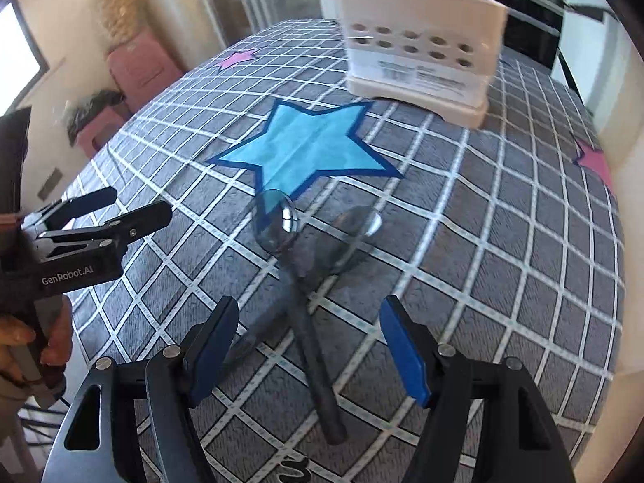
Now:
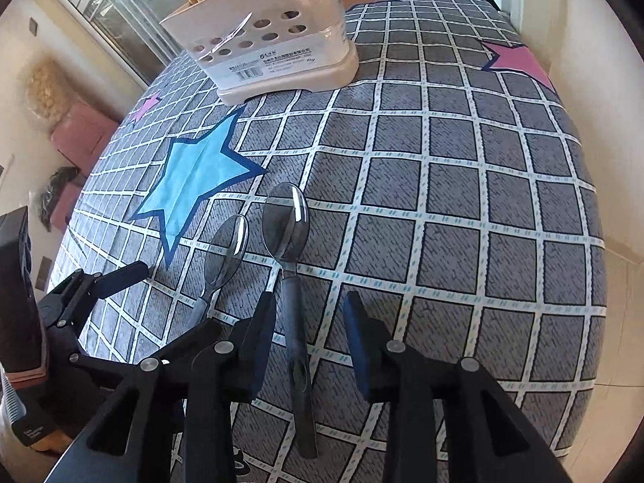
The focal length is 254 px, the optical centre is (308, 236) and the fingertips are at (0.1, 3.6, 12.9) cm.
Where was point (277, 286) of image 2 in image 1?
[407, 292]
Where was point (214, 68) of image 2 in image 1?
[363, 53]
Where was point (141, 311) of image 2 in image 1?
[203, 270]
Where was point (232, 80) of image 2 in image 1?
[374, 73]
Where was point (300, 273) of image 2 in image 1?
[431, 286]
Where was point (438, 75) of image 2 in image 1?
[543, 153]
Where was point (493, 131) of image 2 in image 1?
[575, 218]
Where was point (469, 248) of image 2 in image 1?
[550, 303]
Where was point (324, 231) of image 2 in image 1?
[456, 254]
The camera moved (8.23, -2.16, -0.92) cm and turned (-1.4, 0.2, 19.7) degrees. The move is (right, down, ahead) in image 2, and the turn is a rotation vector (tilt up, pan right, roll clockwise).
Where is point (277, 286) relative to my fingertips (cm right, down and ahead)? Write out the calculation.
In image 1: (407, 292)
Lens distortion: small
With the camera's turn undone = (407, 292) rotated by (1.4, -0.2, -19.7) degrees = (418, 249)
Shift in x = 418 - 277 = 141 px
Pixels from centre = 418 - 308 = 110 px
Depth = (focal length · move right - pixels from centre · move ahead) / shift = (254 · 8.23 - 110 · (-0.92)) / 141 = (2090.42 - (-101.2)) / 141 = 2191.62 / 141 = 15.5 cm
Right of the camera = (x - centre x) · depth / focal length = (277 - 308) · 15.5 / 254 = -1.9 cm
Down from the camera = (y - centre y) · depth / focal length = (286 - 236) · 15.5 / 254 = 3.1 cm
Offset = (right, down, depth) - fingertips = (-1.9, 3.1, 15.5) - (0.1, 3.6, 12.9) = (-2.0, -0.5, 2.6) cm
Would closing now pinch that exact spot? no
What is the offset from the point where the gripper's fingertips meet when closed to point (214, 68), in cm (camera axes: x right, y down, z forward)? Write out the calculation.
In image 1: (363, 53)
Lens distortion: too large to triangulate
Depth ≈ 20.2 cm
Right of the camera ≈ -9.4 cm
Down from the camera ≈ -16.9 cm
Offset = (right, down, depth) - fingertips = (-9.4, -16.9, 20.2) - (0.1, 3.6, 12.9) = (-9.5, -20.5, 7.3) cm
Would closing now pinch that exact spot? no
